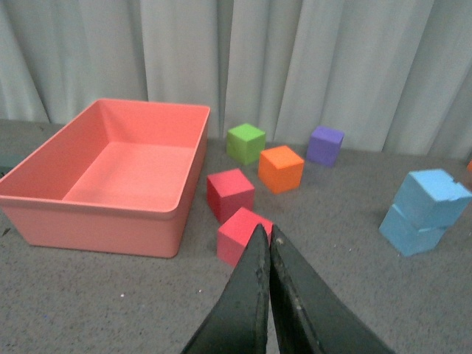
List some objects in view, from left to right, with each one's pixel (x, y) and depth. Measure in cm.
- pink plastic bin: [122, 177]; 56.6 cm
- red cube: [227, 192]; 45.7 cm
- red cube: [234, 236]; 38.5 cm
- green cube: [245, 142]; 59.9 cm
- orange cube: [280, 168]; 52.0 cm
- purple cube: [324, 145]; 62.4 cm
- light blue cube: [408, 240]; 43.1 cm
- light blue cube: [431, 198]; 38.5 cm

